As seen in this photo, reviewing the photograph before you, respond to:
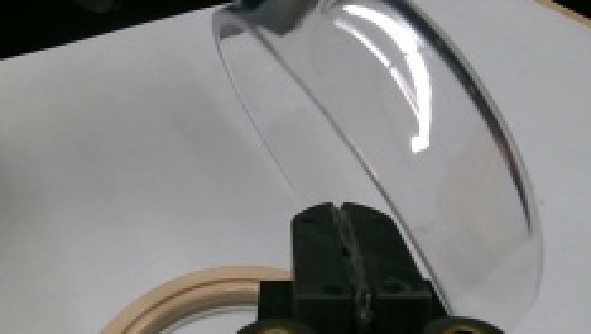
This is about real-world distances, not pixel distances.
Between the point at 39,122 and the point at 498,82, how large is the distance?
321mm

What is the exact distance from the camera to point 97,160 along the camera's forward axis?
0.34 metres

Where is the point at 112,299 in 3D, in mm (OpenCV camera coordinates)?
(-88, 64, 260)

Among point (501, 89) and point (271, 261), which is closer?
point (271, 261)

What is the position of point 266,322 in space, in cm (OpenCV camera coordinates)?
(-0.4, 2.1, 7.2)

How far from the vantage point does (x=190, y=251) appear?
28.3 centimetres

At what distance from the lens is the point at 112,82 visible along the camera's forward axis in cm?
41.4

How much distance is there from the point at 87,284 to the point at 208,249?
62mm

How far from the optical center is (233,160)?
33.8 cm

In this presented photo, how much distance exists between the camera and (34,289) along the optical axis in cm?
26.8

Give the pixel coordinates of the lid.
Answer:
[390,122]

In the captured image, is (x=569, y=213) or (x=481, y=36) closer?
(x=569, y=213)

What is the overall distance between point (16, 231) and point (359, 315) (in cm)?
27.6

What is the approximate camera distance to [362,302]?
77 millimetres

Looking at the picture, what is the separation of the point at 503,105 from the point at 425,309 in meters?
0.33

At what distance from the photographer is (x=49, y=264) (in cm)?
28.0

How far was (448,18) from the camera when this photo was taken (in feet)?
1.54

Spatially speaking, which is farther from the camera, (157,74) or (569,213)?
(157,74)
